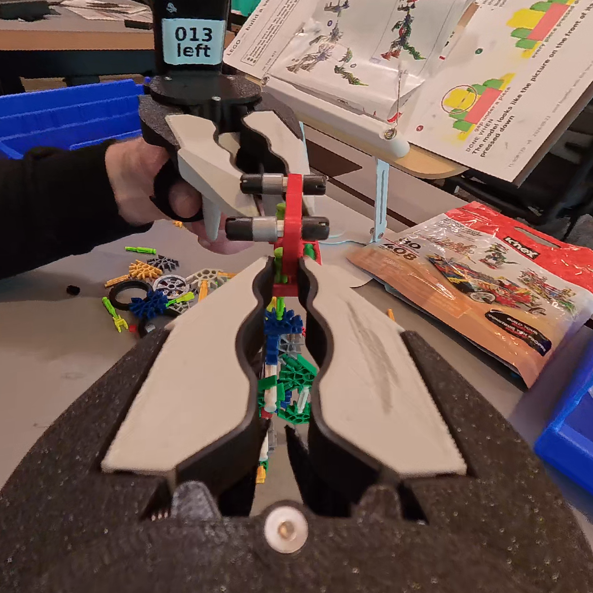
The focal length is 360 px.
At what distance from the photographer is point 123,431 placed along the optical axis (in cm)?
6.8

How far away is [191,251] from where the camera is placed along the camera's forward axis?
1.519ft

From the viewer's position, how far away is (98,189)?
30.6cm

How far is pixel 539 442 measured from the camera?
0.935 feet

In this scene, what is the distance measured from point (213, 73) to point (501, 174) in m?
0.24

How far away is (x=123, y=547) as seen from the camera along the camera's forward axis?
0.05 meters

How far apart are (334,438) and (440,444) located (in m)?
0.02

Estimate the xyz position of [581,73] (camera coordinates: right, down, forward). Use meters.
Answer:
(0.228, -0.178, 0.297)

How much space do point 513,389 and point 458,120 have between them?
263 mm

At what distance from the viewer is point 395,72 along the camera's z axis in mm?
374

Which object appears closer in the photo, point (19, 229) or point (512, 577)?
point (512, 577)

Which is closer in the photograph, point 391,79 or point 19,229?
point 19,229

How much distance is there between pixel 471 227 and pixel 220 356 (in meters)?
0.60

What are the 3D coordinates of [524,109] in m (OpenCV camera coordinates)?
(0.192, -0.158, 0.312)

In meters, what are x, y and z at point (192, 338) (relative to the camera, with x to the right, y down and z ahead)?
(-0.027, 0.011, 0.091)

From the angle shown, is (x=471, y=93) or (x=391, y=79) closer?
(x=471, y=93)

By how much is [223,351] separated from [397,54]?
0.41 meters

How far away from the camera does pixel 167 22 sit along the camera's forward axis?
22.0cm

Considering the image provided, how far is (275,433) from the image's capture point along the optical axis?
11.67 inches

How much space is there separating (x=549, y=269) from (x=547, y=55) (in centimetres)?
30.9

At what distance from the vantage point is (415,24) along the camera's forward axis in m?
0.37

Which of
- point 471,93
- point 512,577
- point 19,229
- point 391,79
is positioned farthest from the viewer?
point 391,79

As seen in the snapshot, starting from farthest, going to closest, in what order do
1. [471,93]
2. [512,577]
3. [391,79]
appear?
[391,79] > [471,93] > [512,577]
